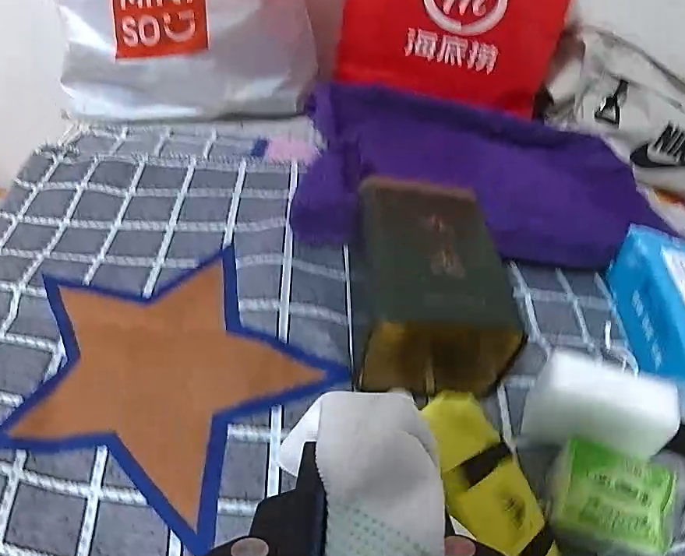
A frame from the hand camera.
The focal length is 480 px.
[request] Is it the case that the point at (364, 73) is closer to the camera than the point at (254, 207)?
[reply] No.
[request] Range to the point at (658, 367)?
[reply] The z-distance from the camera to the point at (658, 367) is 27.1 centimetres.
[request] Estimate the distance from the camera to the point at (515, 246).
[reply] Measured from the camera, the point at (515, 246) is 33.7 centimetres away.
